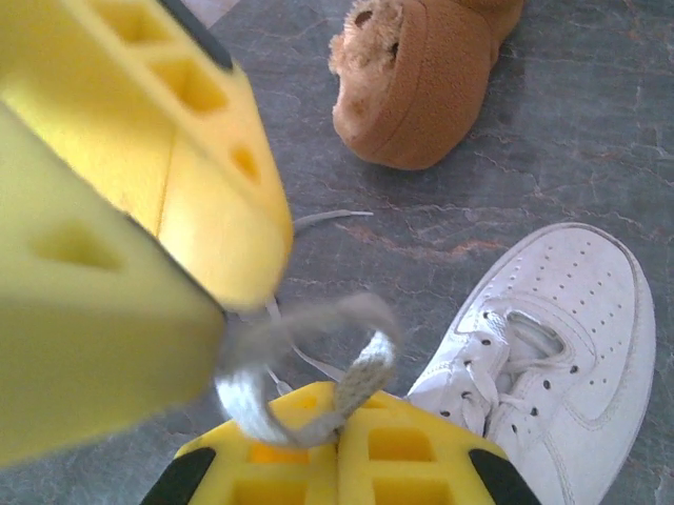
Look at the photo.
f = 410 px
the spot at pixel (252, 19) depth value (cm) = 51
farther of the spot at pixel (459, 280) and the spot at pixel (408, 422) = spot at pixel (459, 280)
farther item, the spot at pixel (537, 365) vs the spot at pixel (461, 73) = spot at pixel (461, 73)
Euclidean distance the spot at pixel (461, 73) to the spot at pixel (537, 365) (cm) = 19
